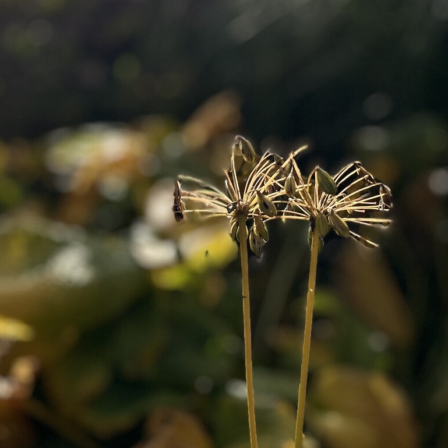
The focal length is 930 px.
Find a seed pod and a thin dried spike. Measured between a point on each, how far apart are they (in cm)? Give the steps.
Seed pod: at (177, 203), depth ~ 71.5 cm
Thin dried spike: at (234, 177), depth ~ 72.3 cm
Offset in the image plane ~ 4.8 cm
Depth offset = 72.3 - 71.5 = 0.8 cm
Distance = sqrt(offset in the image plane**2 + depth offset**2) = sqrt(4.8**2 + 0.8**2) = 4.9 cm
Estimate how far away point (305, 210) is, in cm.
71.7
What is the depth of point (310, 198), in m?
0.709
